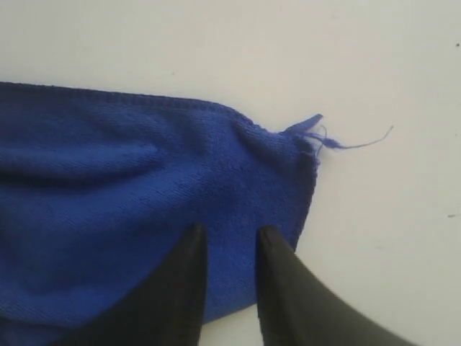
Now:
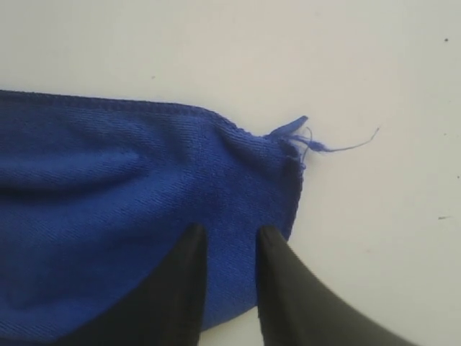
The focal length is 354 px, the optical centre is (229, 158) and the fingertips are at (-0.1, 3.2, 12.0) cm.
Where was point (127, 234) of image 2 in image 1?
[145, 223]
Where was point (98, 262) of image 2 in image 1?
[116, 249]
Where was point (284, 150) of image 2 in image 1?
[299, 146]
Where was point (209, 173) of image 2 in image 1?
[226, 166]
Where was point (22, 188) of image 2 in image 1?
[44, 177]
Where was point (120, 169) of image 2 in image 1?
[139, 160]
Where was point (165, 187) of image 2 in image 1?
[182, 178]
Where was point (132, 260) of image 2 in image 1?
[148, 249]
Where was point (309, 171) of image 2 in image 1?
[323, 167]
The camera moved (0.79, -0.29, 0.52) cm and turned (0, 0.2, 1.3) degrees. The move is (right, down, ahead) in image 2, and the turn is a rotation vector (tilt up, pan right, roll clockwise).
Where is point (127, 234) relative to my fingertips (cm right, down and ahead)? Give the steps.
Same point in image 1: (145, 223)
Lens distortion: small
Without the rotation = (145, 223) rotated by (0, -0.2, -1.3) degrees = (145, 225)
Parallax in x = 145 − 127 = 18 px
Pixels from centre = 145 − 229 = -84 px
Depth = (focal length × move right − pixels from centre × move ahead) / parallax = (354 × 0.79 − (-84) × 0.52) / 18 = (279.66 − (-43.68)) / 18 = 323.34 / 18 = 18.0 cm
Right of the camera = (x − centre x) × depth / focal length = (127 − 229) × 18.0 / 354 = -5.2 cm
Down from the camera = (y − centre y) × depth / focal length = (234 − 158) × 18.0 / 354 = 3.9 cm
Offset = (right, down, depth) − fingertips = (-5.2, 3.9, 18.0) − (-0.1, 3.2, 12.0) = (-5.1, 0.7, 6.0) cm
Between the fingers? no
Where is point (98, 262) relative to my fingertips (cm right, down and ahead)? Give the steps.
Same point in image 1: (116, 249)
Lens distortion: small
Without the rotation = (116, 249) rotated by (0, -0.2, -1.3) degrees = (117, 252)
Parallax in x = 117 − 98 = 19 px
Pixels from centre = 117 − 229 = -112 px
Depth = (focal length × move right − pixels from centre × move ahead) / parallax = (354 × 0.79 − (-112) × 0.52) / 19 = (279.66 − (-58.24)) / 19 = 337.9 / 19 = 17.8 cm
Right of the camera = (x − centre x) × depth / focal length = (98 − 229) × 17.8 / 354 = -6.6 cm
Down from the camera = (y − centre y) × depth / focal length = (262 − 158) × 17.8 / 354 = 5.2 cm
Offset = (right, down, depth) − fingertips = (-6.6, 5.2, 17.8) − (-0.1, 3.2, 12.0) = (-6.5, 2.0, 5.8) cm
Between the fingers? no
